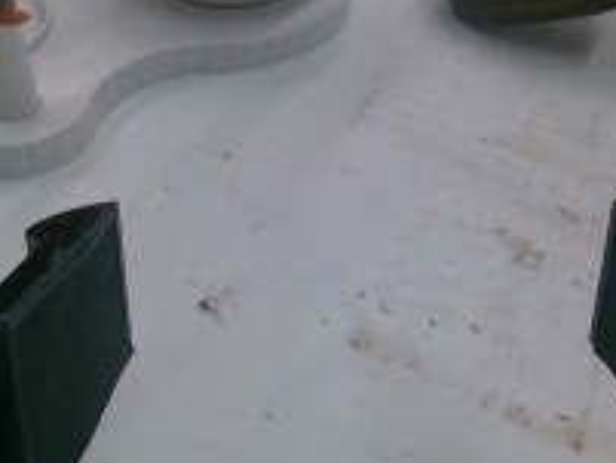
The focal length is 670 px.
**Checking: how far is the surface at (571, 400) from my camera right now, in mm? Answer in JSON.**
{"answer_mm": 202}

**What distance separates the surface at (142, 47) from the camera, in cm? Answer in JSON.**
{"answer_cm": 29.6}

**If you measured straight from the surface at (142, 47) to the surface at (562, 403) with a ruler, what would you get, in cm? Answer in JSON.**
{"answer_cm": 22.2}

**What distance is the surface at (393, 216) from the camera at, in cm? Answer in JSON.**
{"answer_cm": 25.2}

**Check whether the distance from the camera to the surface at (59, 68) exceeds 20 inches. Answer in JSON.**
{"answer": false}

